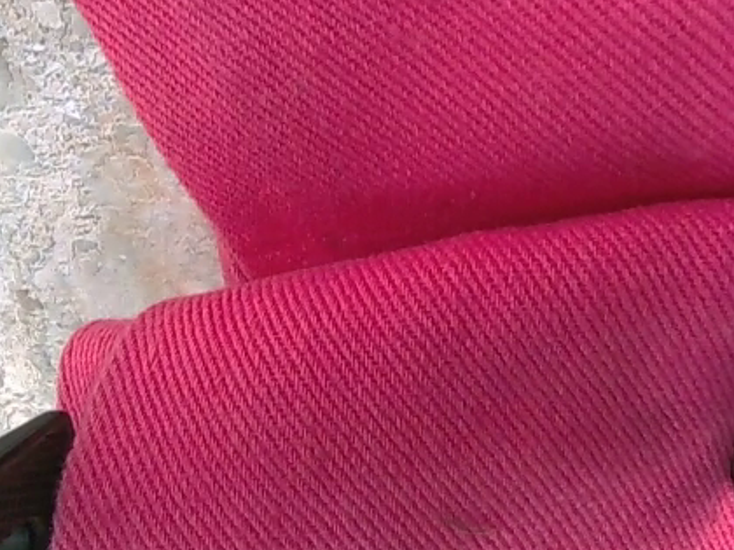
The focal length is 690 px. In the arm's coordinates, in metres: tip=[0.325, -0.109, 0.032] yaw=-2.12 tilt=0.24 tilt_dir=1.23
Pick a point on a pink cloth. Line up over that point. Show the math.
Pink cloth: at (401, 21)
Where the gripper would land: (407, 448)
Error right in the image ≈ -0.005 m
Error up in the image ≈ 0.053 m
Image right, in the arm's axes = (cos(yaw), sin(yaw)) = (cos(-2.12), sin(-2.12)) = (-0.522, -0.853)
Image up, in the arm's axes = (-sin(yaw), cos(yaw)) = (0.853, -0.522)
Move = error right × image right + error up × image up = -0.005 × (-0.522, -0.853) + 0.053 × (0.853, -0.522) = (0.048, -0.023) m
Goal = tip + move = (0.325, -0.109) + (0.048, -0.023) = (0.373, -0.132) m
Distance to move = √(0.048² + (-0.023)²) = 0.053 m
Lined up already (within 0.02 m)? 0.053 ≥ 0.02, so no
